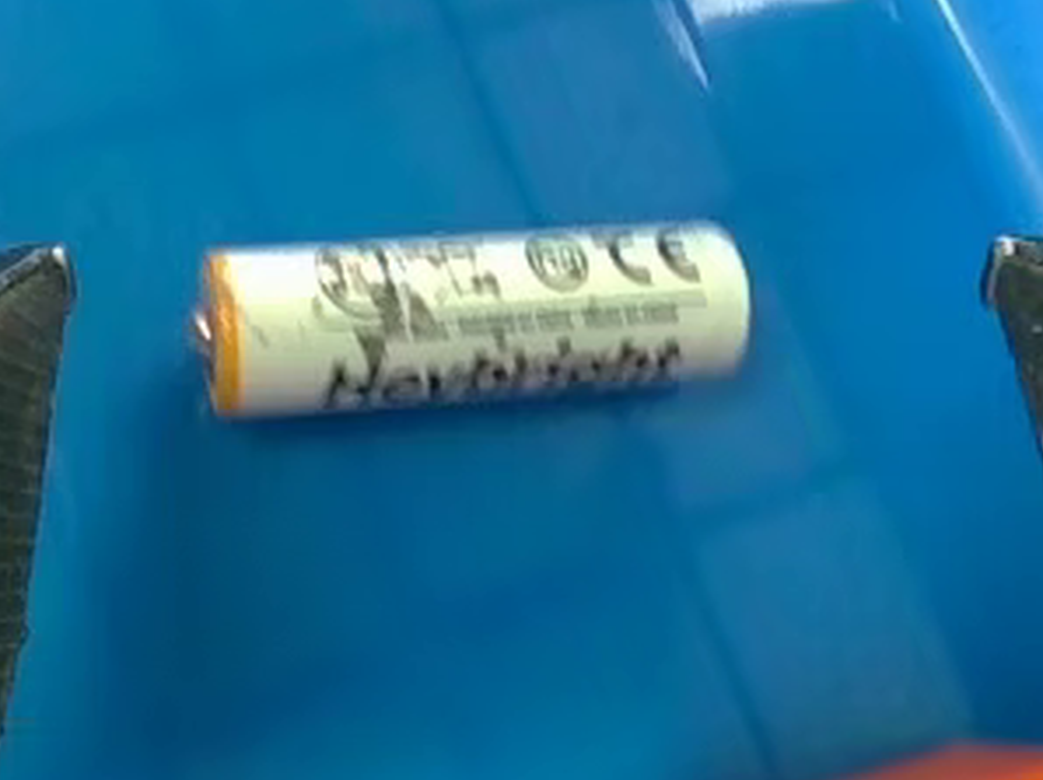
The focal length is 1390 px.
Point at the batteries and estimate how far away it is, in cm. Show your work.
Pixel: (477, 320)
Opposite edges: (201, 336), (750, 304)
Size in the image = sqrt((750 - 201)**2 + (336 - 304)**2) = 550 px
True size ~ 4.9 cm
Depth = focal length * true size / size in the image = 1390 * 4.9 / 550 = 12.4 cm
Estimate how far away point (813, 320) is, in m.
0.135
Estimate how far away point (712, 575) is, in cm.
12.3
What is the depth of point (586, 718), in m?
0.117
